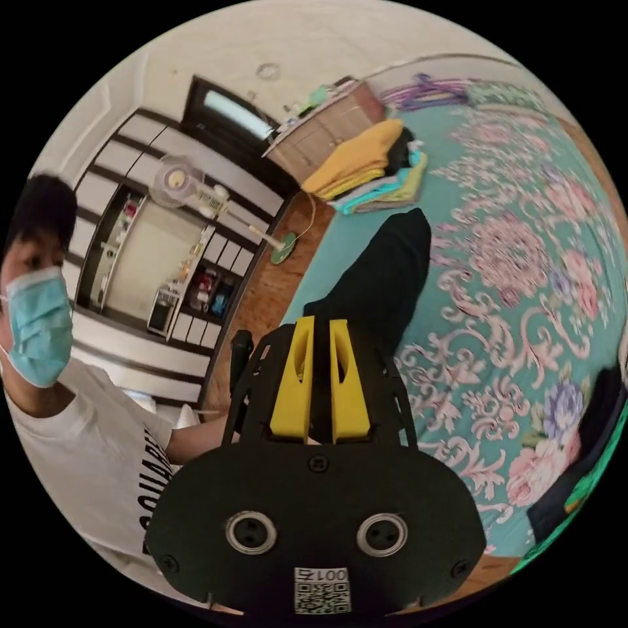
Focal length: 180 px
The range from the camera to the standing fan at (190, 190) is 1.14 m.
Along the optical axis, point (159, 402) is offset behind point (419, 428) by 1.83 m.
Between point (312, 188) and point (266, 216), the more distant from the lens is point (266, 216).
